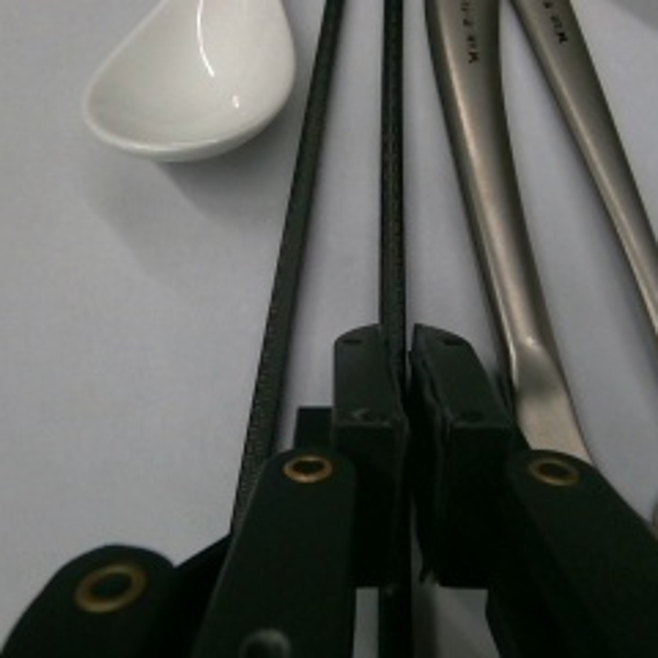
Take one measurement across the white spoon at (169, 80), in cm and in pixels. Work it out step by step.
Real size ≈ 4.2 cm
Edges: (91, 80), (291, 80)
Size in pixels = 291 - 91 = 200 px
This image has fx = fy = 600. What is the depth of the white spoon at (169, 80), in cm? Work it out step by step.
Distance from the camera = focal length × real size / size in pixels = 600 × 4.2 / 200 = 12.6 cm
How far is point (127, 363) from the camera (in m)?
0.12
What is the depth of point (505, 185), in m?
0.12
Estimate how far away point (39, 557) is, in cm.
10.5
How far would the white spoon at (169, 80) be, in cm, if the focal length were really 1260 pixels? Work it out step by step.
Distance from the camera = focal length × real size / size in pixels = 1260 × 4.2 / 200 = 26.5 cm
